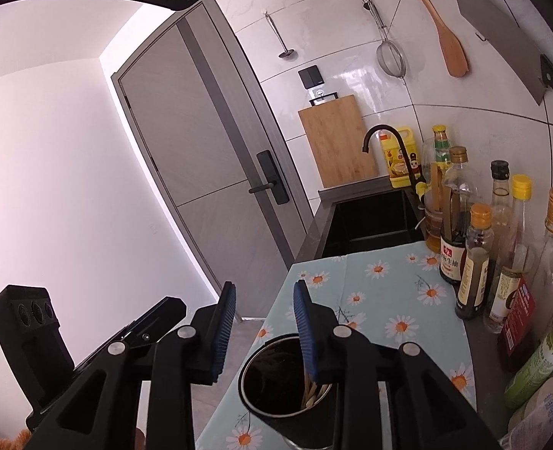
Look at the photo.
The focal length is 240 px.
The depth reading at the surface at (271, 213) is 125.7 centimeters.
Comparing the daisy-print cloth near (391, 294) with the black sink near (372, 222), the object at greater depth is the black sink.
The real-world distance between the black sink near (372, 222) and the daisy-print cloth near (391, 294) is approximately 58.1 centimeters.
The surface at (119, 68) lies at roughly 105.3 centimeters from the camera.
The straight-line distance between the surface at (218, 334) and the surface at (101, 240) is 138.2 centimeters.
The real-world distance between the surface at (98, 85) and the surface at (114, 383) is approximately 184.3 centimeters.
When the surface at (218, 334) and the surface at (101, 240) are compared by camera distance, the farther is the surface at (101, 240).
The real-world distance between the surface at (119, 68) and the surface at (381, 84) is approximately 158.5 centimeters.
